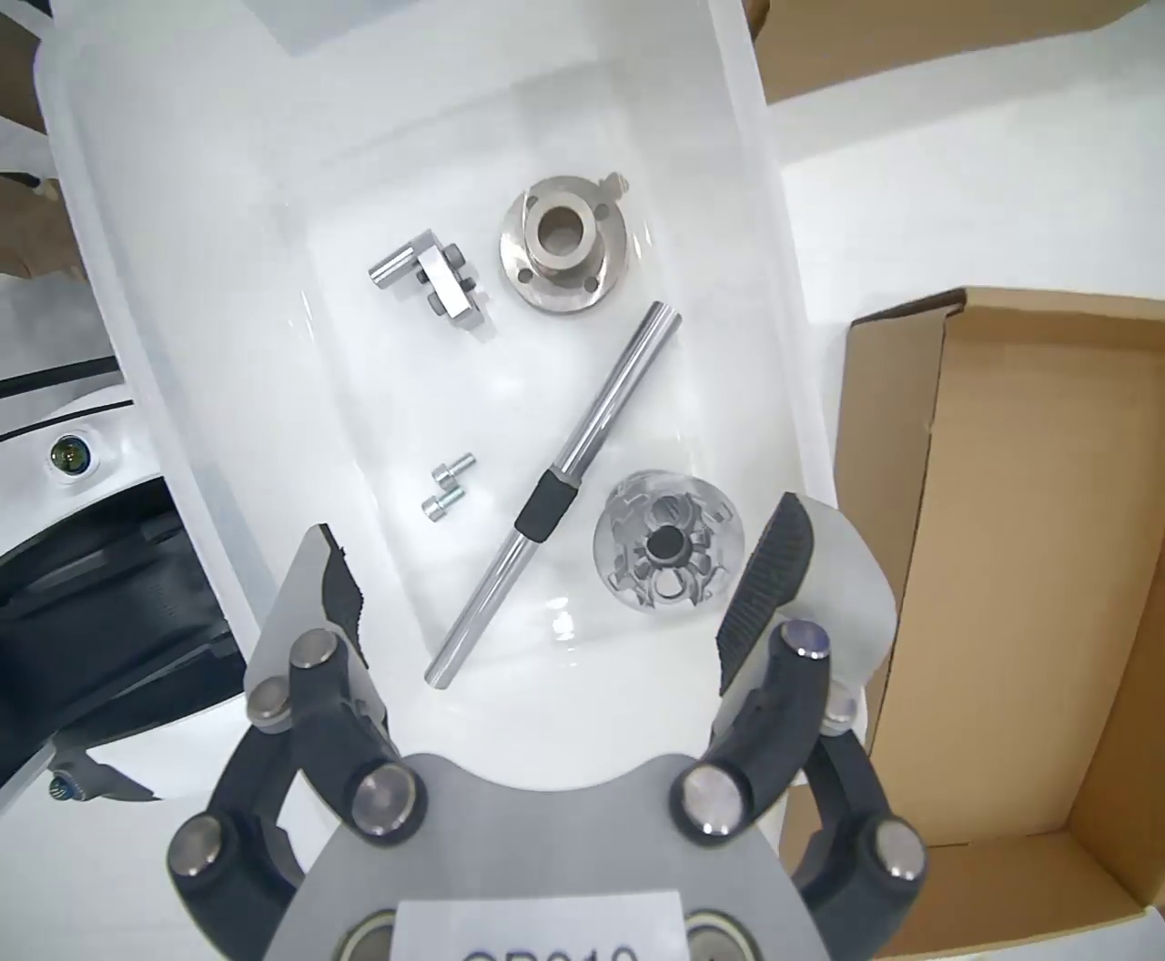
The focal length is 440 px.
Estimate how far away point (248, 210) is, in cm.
20.2
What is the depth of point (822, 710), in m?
0.069
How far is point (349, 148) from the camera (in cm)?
20.0
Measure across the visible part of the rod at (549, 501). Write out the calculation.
True size ≈ 24.4 cm
Opposite edges: (437, 688), (667, 305)
Apparent size = √((667 − 437)² + (688 − 305)²) = 447 px
